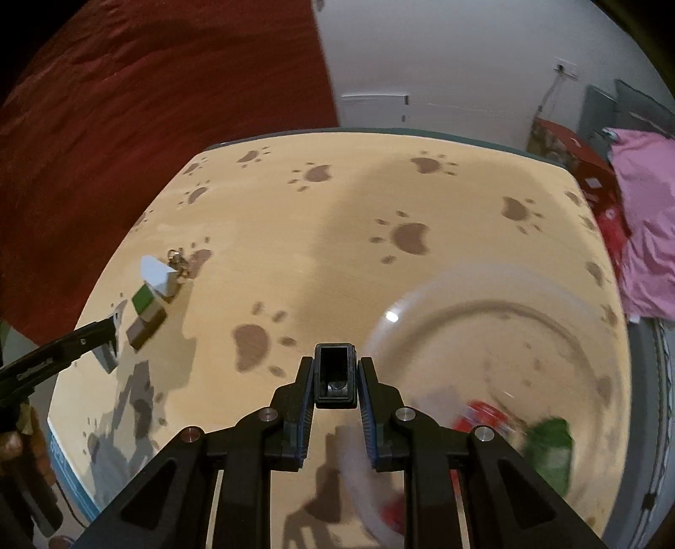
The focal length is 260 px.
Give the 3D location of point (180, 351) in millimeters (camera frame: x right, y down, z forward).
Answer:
(-158, 54, 223)

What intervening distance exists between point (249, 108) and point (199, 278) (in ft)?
2.281

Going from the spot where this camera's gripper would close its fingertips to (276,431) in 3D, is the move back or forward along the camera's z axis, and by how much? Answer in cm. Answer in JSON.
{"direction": "back", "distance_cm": 5.6}

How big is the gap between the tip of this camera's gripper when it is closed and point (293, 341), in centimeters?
8.8

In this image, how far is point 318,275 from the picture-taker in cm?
23.7

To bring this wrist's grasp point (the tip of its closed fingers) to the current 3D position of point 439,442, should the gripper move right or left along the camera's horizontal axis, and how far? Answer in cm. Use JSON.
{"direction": "right", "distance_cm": 2.7}

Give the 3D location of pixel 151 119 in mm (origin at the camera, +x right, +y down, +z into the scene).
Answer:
(-399, -379, 348)

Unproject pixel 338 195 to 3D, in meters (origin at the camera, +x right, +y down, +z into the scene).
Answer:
(0.000, -0.119, 0.289)

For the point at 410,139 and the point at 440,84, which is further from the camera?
the point at 440,84

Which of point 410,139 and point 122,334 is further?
point 410,139

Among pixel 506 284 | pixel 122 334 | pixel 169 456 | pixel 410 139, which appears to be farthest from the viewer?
pixel 410 139

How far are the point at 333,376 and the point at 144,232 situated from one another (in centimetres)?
44.3

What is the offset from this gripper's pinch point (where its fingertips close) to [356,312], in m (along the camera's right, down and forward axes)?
(0.014, -0.024, 0.083)

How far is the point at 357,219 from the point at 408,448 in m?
0.235

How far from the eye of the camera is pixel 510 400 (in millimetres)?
153

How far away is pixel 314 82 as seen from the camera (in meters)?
0.982

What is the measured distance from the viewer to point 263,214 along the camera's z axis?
297 mm

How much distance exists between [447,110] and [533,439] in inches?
63.88

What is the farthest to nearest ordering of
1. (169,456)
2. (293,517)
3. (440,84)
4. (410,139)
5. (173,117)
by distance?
1. (440,84)
2. (173,117)
3. (410,139)
4. (293,517)
5. (169,456)

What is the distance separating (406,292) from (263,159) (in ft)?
1.084

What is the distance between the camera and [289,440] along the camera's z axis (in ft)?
0.225

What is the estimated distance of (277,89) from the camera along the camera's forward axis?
734mm

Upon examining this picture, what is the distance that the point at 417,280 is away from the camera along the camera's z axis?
8.54 inches

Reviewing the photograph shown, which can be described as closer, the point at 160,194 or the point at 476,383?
the point at 476,383

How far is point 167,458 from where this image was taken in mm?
50

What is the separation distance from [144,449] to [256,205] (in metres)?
0.317

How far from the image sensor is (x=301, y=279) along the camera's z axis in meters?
0.239
